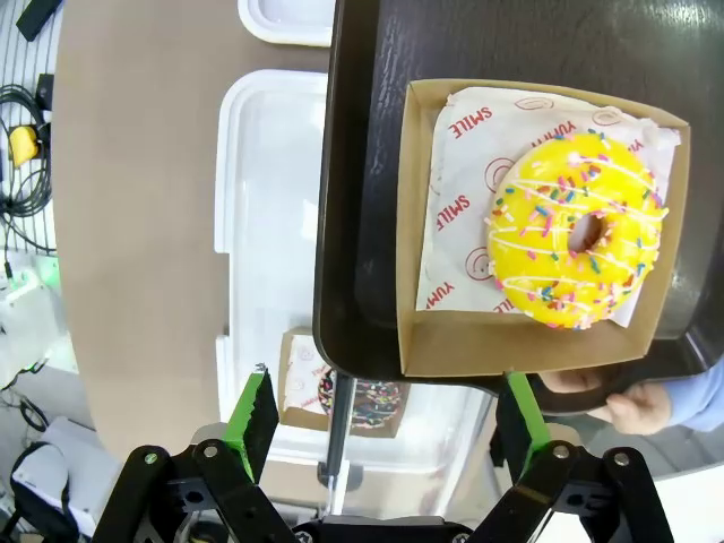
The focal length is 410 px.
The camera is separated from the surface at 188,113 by 14.5 in.
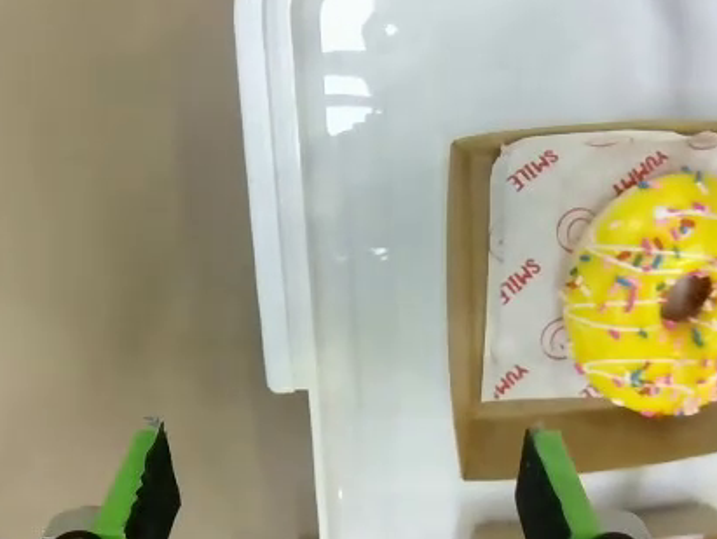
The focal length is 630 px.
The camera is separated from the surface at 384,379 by 10.1 in.
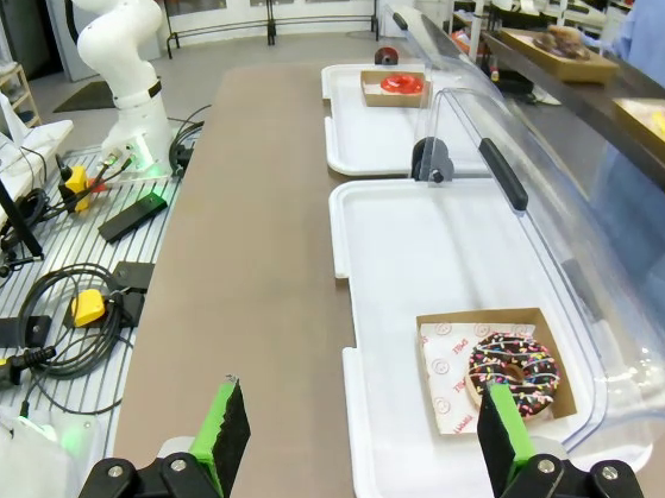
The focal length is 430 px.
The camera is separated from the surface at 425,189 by 24.1 in.
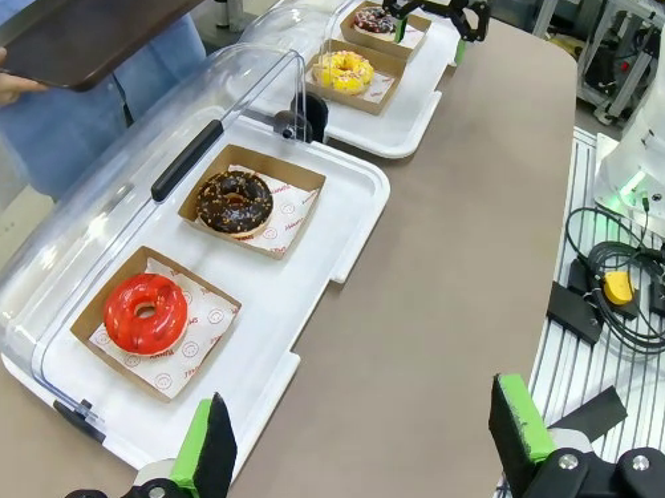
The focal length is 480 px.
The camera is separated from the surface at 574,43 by 89.0 in.
